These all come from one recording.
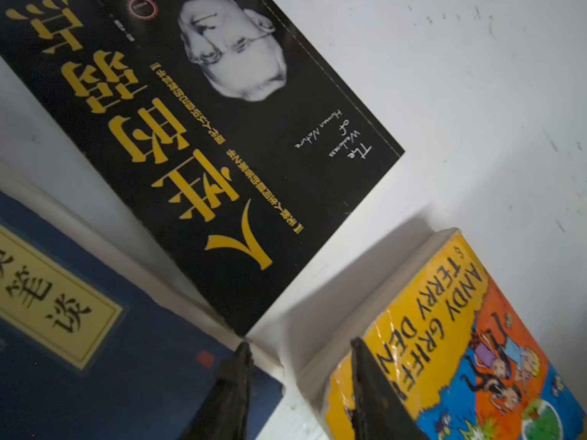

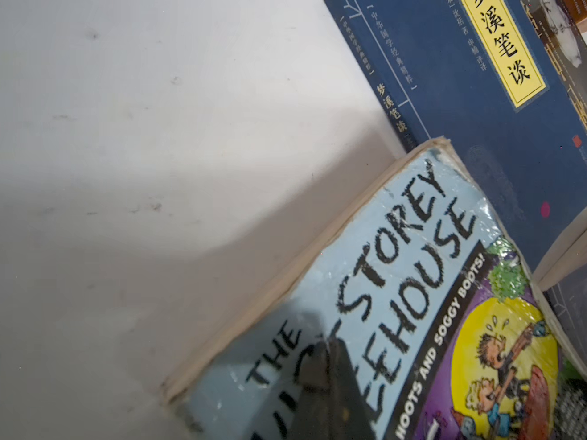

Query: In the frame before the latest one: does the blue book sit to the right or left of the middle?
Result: left
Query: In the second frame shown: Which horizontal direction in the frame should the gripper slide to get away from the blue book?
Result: left
